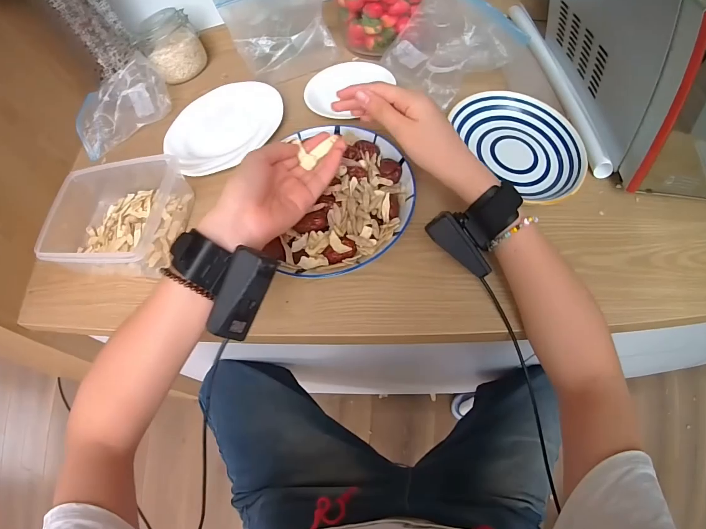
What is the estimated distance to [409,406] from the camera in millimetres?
1115

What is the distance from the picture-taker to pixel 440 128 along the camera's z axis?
0.316m

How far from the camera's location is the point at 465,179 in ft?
1.038

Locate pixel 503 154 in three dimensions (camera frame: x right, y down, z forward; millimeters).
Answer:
(187, -131, 427)

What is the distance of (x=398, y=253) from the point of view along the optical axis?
0.409 m

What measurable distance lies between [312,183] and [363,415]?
37.54 inches

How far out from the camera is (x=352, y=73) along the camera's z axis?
1.705ft

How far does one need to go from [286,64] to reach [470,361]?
2.405 ft

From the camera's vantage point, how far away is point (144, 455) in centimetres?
108.6

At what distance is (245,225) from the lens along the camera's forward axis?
28.5 centimetres

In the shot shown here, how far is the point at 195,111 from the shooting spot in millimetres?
521

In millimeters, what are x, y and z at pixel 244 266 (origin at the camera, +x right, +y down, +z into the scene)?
(-75, 1, 257)

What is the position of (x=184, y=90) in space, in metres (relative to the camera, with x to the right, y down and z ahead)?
(-0.294, -0.326, 0.601)

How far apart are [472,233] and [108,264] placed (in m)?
0.454

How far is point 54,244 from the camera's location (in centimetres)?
47.3

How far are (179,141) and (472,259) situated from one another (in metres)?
0.435
